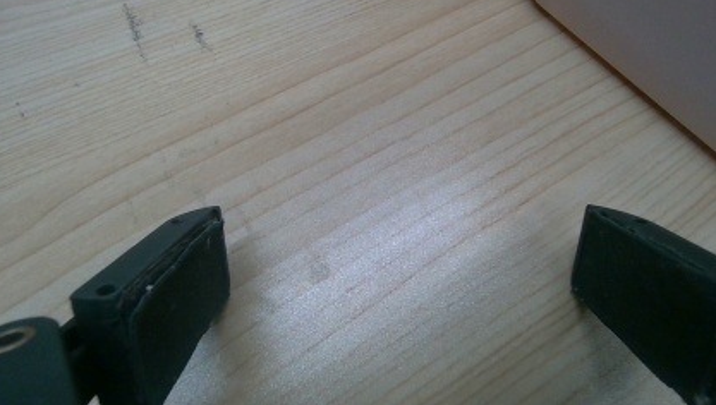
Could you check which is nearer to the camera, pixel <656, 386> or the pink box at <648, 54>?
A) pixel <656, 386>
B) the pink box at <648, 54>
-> A
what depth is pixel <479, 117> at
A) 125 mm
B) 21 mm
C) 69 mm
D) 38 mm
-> A
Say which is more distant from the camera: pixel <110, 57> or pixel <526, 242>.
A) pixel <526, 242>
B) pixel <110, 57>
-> B
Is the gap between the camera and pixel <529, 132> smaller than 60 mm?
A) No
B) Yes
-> A
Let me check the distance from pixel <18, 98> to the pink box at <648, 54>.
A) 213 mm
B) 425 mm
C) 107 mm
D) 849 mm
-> A
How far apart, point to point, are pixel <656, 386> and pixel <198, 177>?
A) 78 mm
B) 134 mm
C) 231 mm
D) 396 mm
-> B
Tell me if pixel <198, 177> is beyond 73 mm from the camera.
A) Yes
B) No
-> A
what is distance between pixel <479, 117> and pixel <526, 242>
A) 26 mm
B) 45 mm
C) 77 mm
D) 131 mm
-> B
